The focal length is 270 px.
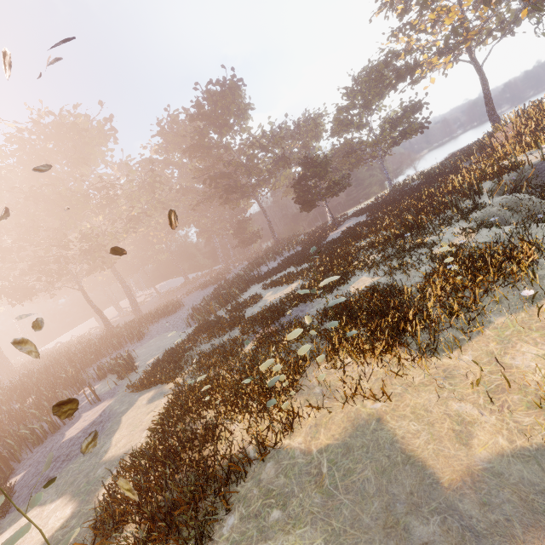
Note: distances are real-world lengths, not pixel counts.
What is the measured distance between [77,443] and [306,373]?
10340mm

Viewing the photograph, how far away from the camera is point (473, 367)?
5.04 m

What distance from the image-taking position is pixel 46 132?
130 feet

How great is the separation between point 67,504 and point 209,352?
265 inches

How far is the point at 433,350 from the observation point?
221 inches

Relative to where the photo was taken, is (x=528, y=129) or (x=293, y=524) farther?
(x=528, y=129)

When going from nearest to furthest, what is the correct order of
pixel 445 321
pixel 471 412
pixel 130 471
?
pixel 471 412, pixel 445 321, pixel 130 471

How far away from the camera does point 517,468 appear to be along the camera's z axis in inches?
139

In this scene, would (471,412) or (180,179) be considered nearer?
(471,412)

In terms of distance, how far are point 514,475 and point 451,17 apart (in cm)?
5016

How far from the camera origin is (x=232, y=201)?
43375 mm

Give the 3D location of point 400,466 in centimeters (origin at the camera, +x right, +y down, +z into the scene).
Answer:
(195, 295, 416)

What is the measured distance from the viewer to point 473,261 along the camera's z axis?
7844 mm

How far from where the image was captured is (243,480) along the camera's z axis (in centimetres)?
505

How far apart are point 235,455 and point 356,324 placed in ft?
15.3

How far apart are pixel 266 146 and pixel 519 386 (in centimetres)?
4108

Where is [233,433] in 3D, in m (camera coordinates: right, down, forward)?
(-0.88, 3.63, 6.16)

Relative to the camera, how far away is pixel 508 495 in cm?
335

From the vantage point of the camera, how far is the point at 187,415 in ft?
27.3

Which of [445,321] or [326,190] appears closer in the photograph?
[445,321]

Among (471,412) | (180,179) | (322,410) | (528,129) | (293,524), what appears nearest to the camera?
(293,524)

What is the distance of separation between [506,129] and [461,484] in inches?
1306

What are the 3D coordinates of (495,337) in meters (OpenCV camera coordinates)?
(4.39, 1.28, 5.37)
